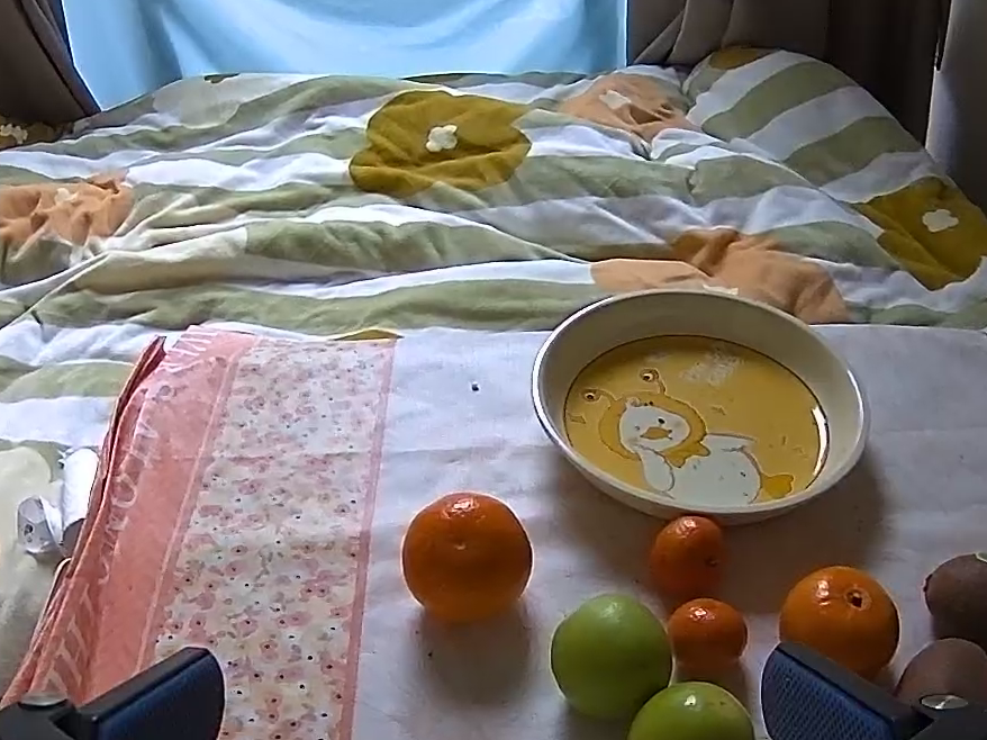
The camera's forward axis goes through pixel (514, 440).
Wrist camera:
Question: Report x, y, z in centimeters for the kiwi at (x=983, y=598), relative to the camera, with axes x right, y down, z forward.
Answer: 24.3, 6.7, 36.0

